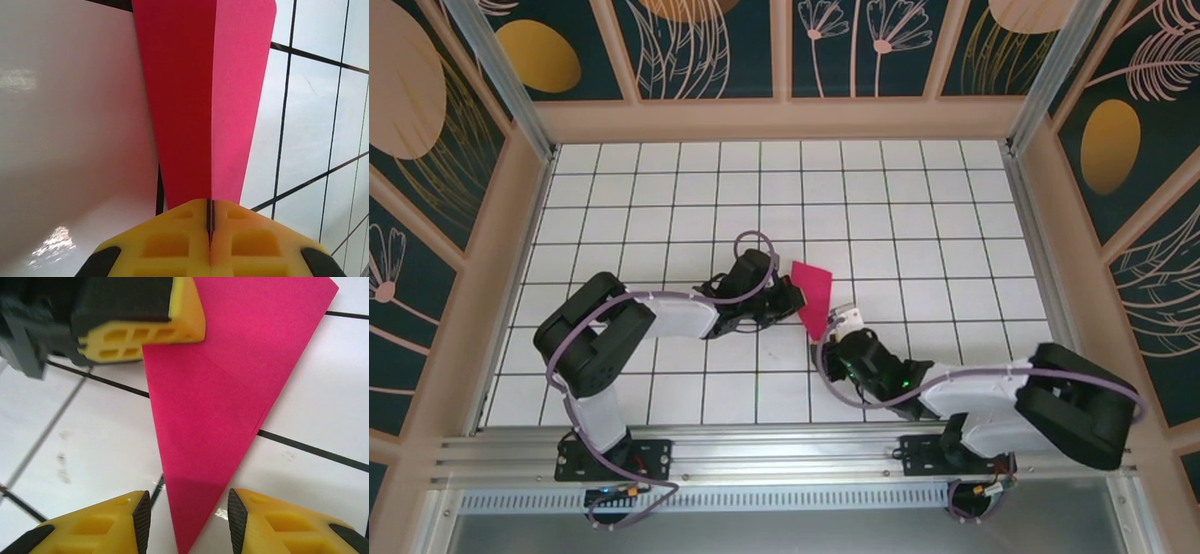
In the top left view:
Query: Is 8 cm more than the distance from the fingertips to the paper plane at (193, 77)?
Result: Yes
